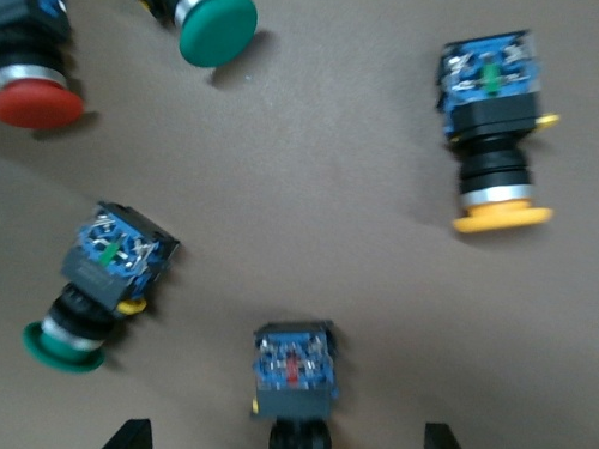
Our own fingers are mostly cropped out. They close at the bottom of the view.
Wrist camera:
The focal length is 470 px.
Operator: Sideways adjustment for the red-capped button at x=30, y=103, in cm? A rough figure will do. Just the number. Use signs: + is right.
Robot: -12
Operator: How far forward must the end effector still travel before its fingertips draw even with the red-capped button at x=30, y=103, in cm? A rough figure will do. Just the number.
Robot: 5
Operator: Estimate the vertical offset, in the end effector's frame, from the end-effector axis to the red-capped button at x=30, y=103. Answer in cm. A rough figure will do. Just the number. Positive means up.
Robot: 12
